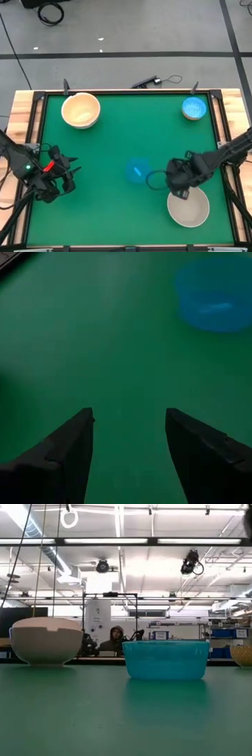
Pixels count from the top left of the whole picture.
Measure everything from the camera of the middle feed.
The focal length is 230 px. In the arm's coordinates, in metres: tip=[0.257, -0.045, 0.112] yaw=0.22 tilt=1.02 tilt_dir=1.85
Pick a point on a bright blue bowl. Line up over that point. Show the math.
Bright blue bowl: pixel (228, 292)
Going straight down, the gripper lands at: (136, 485)
Gap right in the image: about 0.149 m
Gap up in the image: about 0.250 m
Image right, in the arm's axes = (cos(yaw), sin(yaw)) = (cos(0.22), sin(0.22)) = (0.976, 0.218)
Image up, in the arm's axes = (-sin(yaw), cos(yaw)) = (-0.218, 0.976)
Move = gap right * image right + gap up * image up = 0.149 * (0.976, 0.218) + 0.250 * (-0.218, 0.976) = (0.091, 0.276) m
Goal = tip + move = (0.257, -0.045) + (0.091, 0.276) = (0.348, 0.231) m
Length of the move = sqrt(0.091^2 + 0.276^2) = 0.291 m
Already lined up (within 0.02 m)? 0.291 >= 0.02, so no
